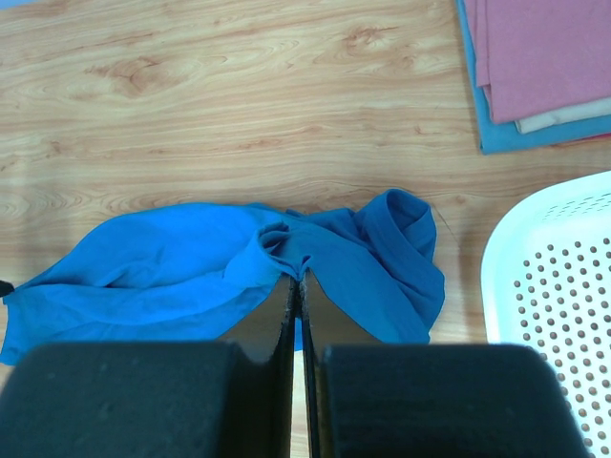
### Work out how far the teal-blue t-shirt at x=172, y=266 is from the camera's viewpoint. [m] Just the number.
0.44

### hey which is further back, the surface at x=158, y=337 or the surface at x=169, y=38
surface at x=169, y=38

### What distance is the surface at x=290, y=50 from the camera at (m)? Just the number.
0.43

